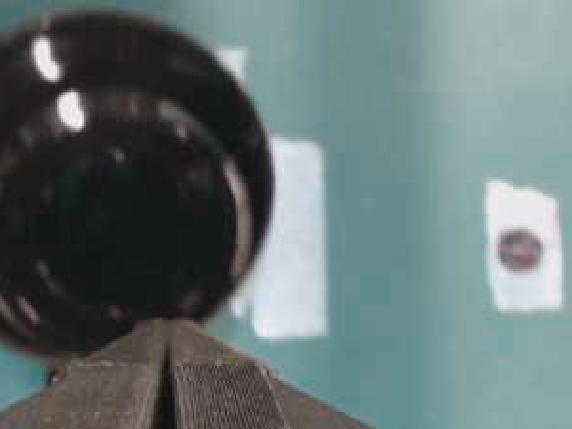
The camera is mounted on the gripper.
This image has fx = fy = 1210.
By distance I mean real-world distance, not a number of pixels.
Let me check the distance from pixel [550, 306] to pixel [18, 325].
0.130 metres.
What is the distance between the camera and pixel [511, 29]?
0.319 metres.
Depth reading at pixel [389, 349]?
0.301 metres.
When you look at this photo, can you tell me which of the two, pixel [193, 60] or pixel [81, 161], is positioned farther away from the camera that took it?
Pixel [81, 161].
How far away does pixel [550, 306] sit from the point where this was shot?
0.304 metres.
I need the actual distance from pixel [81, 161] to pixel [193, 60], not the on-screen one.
0.054 metres.
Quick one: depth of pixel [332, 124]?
0.312 metres.
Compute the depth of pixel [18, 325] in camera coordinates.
0.278 metres.
